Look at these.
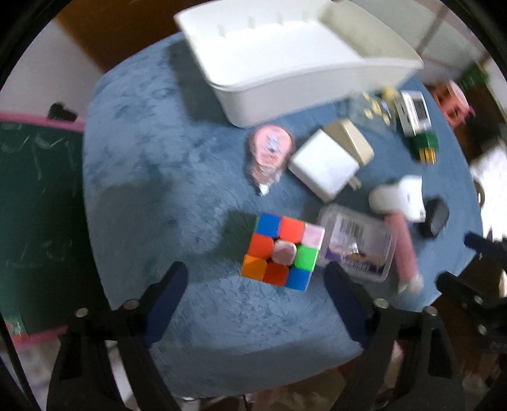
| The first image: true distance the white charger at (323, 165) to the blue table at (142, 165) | 21.9 cm |
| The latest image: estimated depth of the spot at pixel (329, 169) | 17.8 cm |
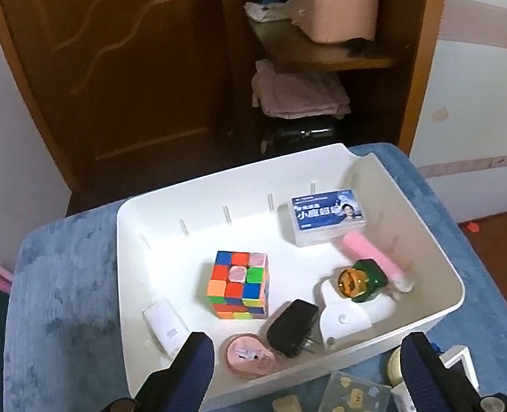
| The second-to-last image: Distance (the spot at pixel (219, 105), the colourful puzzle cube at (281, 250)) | 19.9 cm |
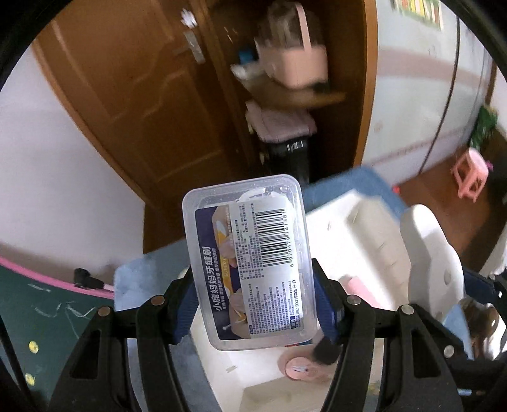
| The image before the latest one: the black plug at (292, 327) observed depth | 32.3 cm |
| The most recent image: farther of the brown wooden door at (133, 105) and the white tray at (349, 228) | The brown wooden door |
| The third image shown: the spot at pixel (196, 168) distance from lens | 129.4 cm |
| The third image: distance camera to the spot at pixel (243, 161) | 137.4 cm |
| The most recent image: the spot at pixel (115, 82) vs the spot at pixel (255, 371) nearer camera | The spot at pixel (255, 371) |
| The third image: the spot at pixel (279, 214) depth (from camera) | 9.3 cm |
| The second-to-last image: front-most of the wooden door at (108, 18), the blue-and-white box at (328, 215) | The blue-and-white box |
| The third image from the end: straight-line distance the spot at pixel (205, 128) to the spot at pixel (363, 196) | 20.7 cm |
